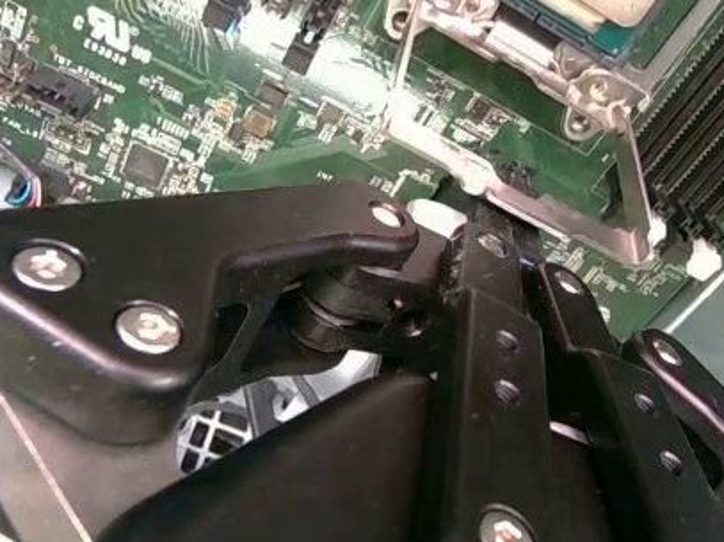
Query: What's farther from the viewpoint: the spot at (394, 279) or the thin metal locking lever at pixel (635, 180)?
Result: The thin metal locking lever at pixel (635, 180).
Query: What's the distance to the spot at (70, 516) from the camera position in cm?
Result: 6.4 cm.
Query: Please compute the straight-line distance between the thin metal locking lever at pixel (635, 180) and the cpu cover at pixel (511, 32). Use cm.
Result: 5.1 cm.
